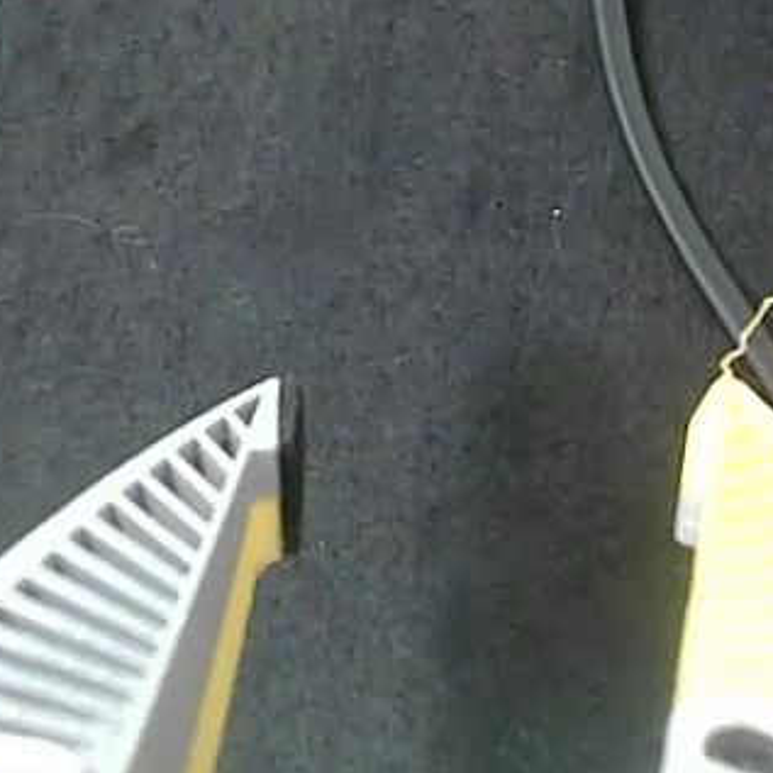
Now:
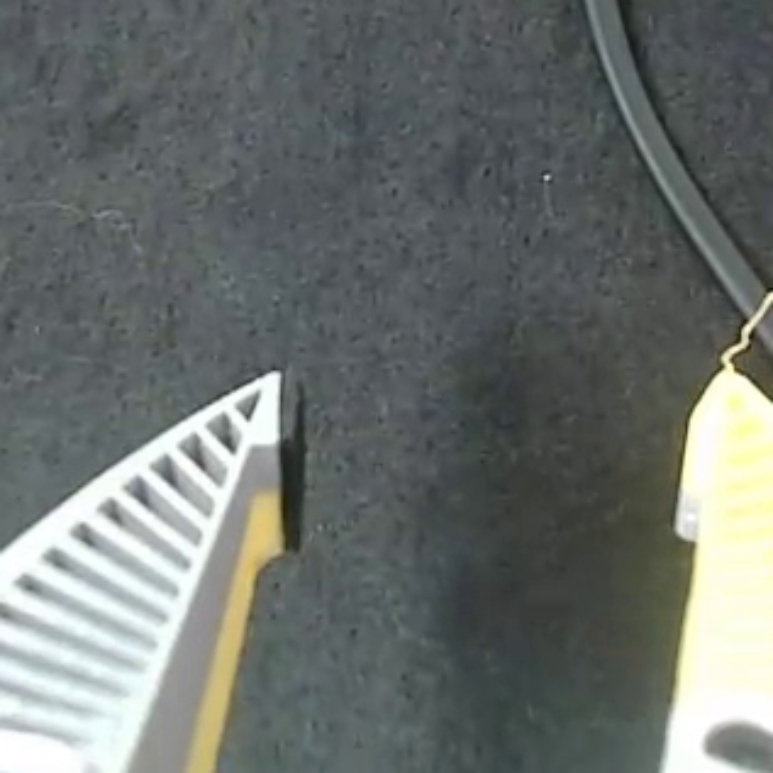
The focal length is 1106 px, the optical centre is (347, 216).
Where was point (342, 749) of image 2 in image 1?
[335, 765]
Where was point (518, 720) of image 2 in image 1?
[510, 742]
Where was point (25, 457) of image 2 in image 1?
[31, 464]
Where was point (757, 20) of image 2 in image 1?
[764, 70]
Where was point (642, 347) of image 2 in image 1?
[644, 381]
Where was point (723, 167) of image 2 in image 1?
[727, 210]
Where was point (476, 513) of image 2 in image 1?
[476, 536]
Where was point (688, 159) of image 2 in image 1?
[694, 201]
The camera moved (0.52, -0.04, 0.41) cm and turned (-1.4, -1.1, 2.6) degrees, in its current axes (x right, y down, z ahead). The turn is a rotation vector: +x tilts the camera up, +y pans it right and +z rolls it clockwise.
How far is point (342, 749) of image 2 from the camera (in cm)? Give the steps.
Same point in image 1: (335, 765)
Lens distortion: small
Corrected for the turn = (335, 765) rotated by (1.4, 1.1, -2.6) degrees = (380, 731)
Shift in x = 380 - 342 = 38 px
Pixels from centre = 380 - 347 = 33 px
Depth = (focal length · move right - pixels from centre · move ahead) / shift = (1106 · 0.52 - 33 · 0.41) / 38 = (575.12 - 13.53) / 38 = 561.59 / 38 = 14.8 cm
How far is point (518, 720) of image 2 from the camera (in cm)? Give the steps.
Same point in image 1: (510, 742)
Lens distortion: small
Corrected for the turn = (510, 742) rotated by (1.4, 1.1, -2.6) degrees = (553, 703)
Shift in x = 553 - 518 = 35 px
Pixels from centre = 553 - 347 = 206 px
Depth = (focal length · move right - pixels from centre · move ahead) / shift = (1106 · 0.52 - 206 · 0.41) / 35 = (575.12 - 84.46) / 35 = 490.66 / 35 = 14.0 cm
